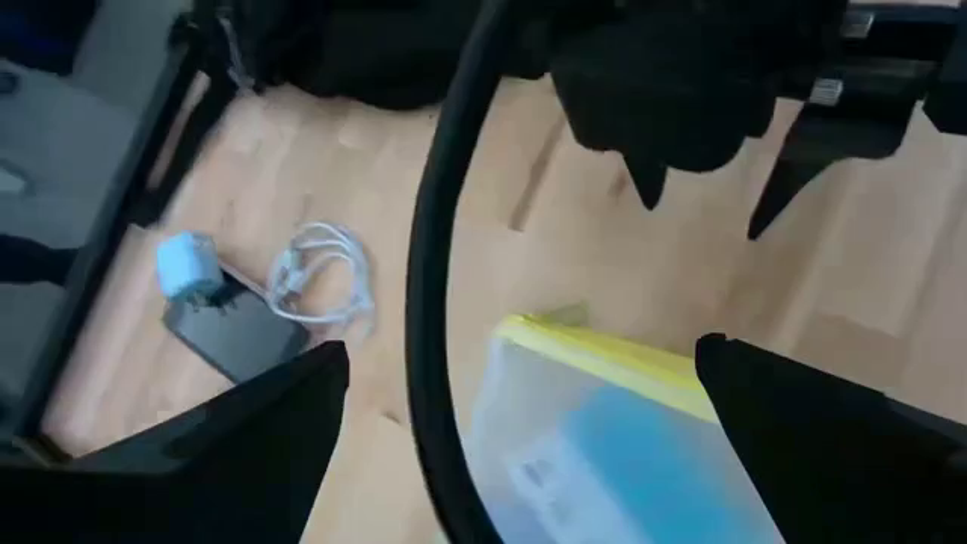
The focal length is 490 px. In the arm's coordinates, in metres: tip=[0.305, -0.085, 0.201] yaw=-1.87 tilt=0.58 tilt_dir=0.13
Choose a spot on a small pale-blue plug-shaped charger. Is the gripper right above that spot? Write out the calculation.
Small pale-blue plug-shaped charger: pixel (188, 268)
Going straight down, the gripper lands at: (595, 362)
Offset right in the picture ≈ -0.310 m
Offset up in the picture ≈ 0.074 m
Picture right, in the arm's axes = (cos(yaw), sin(yaw)) = (cos(-1.87), sin(-1.87)) = (-0.295, -0.956)
Picture up, in the arm's axes = (-sin(yaw), cos(yaw)) = (0.956, -0.295)
Move = offset right × picture right + offset up × picture up = -0.310 × (-0.295, -0.956) + 0.074 × (0.956, -0.295) = (0.162, 0.275) m
Target = tip + move = (0.305, -0.085) + (0.162, 0.275) = (0.467, 0.190) m
Distance to move = √(0.162² + 0.275²) = 0.319 m
Lined up (within 0.02 m)? 0.319 ≥ 0.02, so no
